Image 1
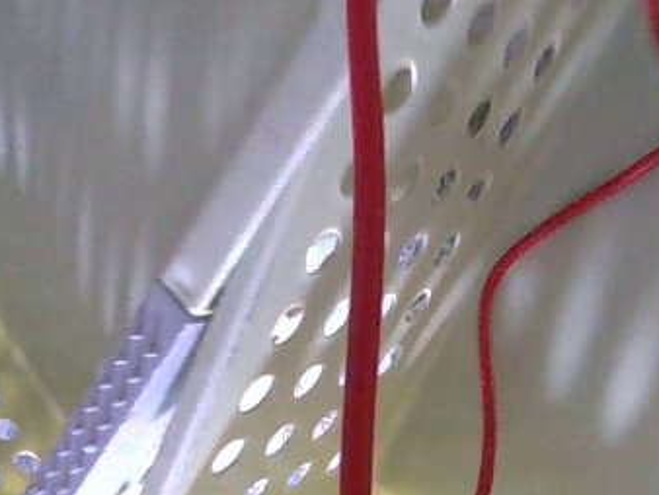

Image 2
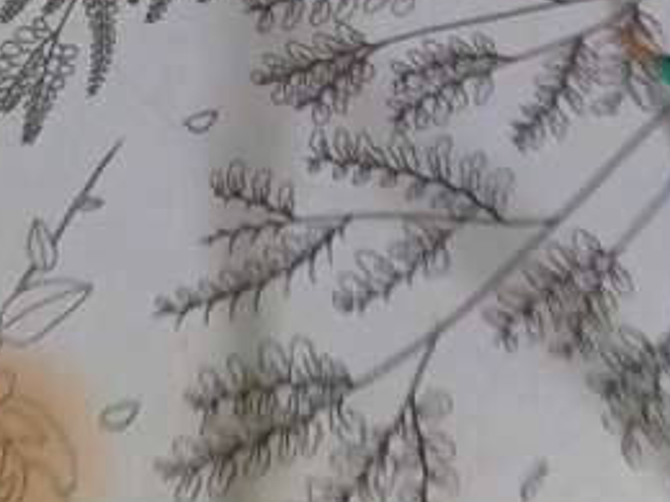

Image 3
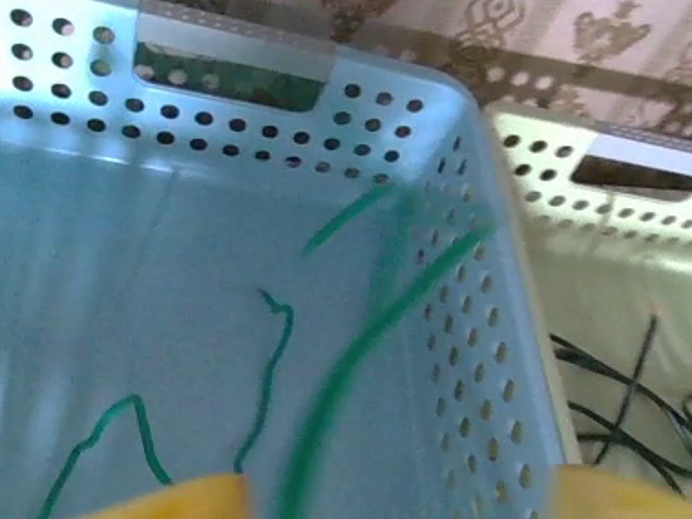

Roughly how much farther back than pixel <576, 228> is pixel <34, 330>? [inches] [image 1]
Pixel <34, 330> sits 4.2 in further back.
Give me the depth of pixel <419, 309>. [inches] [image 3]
Maybe 12.6 in.
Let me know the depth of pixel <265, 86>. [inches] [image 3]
I'd estimate 12.4 in.
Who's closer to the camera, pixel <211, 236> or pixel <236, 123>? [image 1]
It's pixel <211, 236>.
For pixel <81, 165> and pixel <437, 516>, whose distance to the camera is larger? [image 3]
Looks like pixel <81, 165>.
